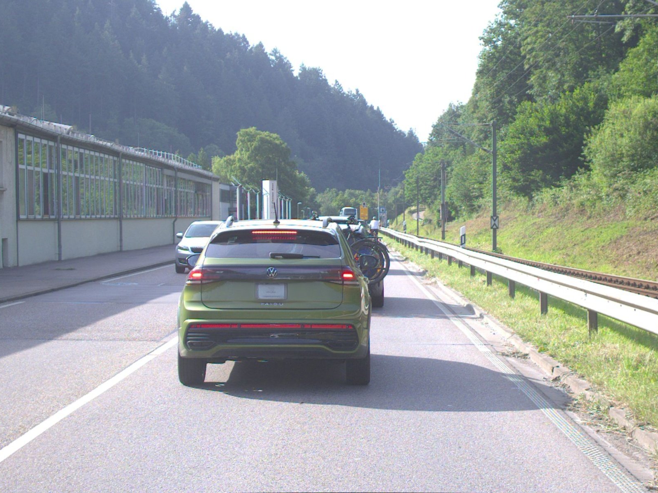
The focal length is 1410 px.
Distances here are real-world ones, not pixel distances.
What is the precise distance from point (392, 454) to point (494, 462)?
2.22ft

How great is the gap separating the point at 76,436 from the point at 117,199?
44.3 meters

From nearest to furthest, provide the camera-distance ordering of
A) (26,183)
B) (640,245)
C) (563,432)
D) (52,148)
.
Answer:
(563,432) → (26,183) → (52,148) → (640,245)

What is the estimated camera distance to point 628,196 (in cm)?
7534

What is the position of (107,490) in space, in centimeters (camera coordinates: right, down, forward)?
(-127, 139, 808)

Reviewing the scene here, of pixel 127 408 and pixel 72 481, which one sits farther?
pixel 127 408

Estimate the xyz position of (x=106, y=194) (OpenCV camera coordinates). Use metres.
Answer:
(-8.14, -1.88, 51.71)

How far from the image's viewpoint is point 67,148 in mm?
44704

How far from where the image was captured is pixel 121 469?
863 centimetres

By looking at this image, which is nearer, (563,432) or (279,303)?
(563,432)

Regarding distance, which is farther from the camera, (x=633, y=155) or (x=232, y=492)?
(x=633, y=155)

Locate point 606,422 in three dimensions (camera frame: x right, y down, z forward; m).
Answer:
(2.18, 1.37, 11.02)

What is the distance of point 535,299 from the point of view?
77.4 ft

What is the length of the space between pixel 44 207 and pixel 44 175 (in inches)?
37.5

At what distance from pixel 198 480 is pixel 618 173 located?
227 feet

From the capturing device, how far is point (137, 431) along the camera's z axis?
33.4 feet

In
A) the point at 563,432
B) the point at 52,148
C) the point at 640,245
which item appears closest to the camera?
the point at 563,432

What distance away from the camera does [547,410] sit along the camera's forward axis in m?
11.4

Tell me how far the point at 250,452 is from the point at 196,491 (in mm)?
1308

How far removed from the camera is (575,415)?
11.3 m

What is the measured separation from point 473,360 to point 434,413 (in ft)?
15.0

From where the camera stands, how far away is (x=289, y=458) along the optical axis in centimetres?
907

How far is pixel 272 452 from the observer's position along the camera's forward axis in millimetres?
9449
